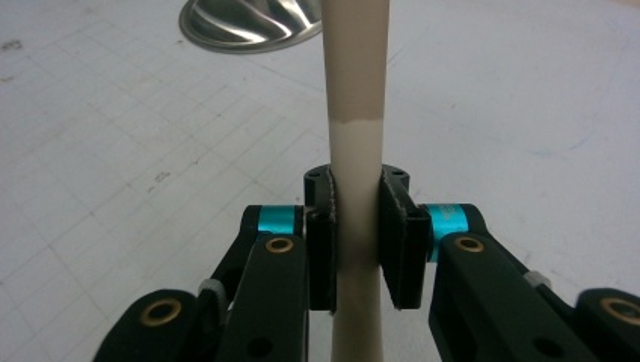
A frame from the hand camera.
Which is closer: pixel (15, 276), the shaft at (355, 68)? Answer in a sentence.
Answer:
Looking at pixel (15, 276) and the shaft at (355, 68), the camera sits closer to the shaft at (355, 68).
pixel (275, 44) further than 10 cm from cam
Answer:
yes
dist pixel (520, 338) to the shaft at (355, 68)? Answer in a sentence.
Answer:
The actual distance between pixel (520, 338) and the shaft at (355, 68) is close to 5.9 cm.
Work out how far pixel (36, 71) is from the camera's viewpoint. Answer in a sentence.
Answer:
From the viewpoint of this photo, pixel (36, 71) is 26.5 cm away.
Checking: how far is pixel (480, 174) from my camera right now? Tell me briefly.
Answer:
Pixel (480, 174) is at a depth of 18.0 cm.
Farther one, pixel (520, 338) or pixel (126, 116)? Answer in a sentence.
Answer:
Between pixel (520, 338) and pixel (126, 116), the more distant from the lens is pixel (126, 116).
